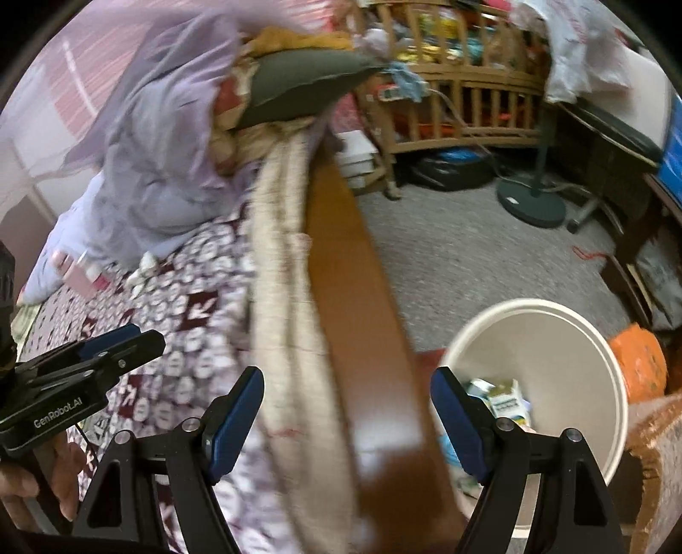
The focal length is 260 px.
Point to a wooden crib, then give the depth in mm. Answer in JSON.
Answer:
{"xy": [465, 98], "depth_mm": 671}

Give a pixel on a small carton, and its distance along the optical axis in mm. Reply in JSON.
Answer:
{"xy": [510, 399], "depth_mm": 309}

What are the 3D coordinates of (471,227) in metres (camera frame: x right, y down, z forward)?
(0.457, -0.268, 0.835)

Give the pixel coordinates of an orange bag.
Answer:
(640, 362)

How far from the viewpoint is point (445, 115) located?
2.405 feet

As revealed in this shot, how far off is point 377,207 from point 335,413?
0.959m

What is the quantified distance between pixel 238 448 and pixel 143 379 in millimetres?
243

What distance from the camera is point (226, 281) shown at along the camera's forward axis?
10.04 inches

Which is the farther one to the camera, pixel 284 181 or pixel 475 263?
pixel 475 263

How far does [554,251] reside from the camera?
2.286ft

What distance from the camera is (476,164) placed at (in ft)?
2.810

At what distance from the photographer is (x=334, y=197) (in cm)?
30.9

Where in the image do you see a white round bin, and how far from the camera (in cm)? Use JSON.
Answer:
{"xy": [550, 337], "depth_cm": 26.3}

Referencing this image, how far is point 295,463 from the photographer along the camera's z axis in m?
0.131

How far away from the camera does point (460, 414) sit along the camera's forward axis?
3.16 inches

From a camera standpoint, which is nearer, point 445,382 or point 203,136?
point 445,382

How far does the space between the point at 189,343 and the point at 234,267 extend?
99 mm

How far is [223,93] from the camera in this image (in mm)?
214

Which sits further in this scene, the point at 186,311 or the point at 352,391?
the point at 186,311

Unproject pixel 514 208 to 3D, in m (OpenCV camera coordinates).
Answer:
(0.651, -0.357, 0.802)

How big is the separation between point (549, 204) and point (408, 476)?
44.46 inches
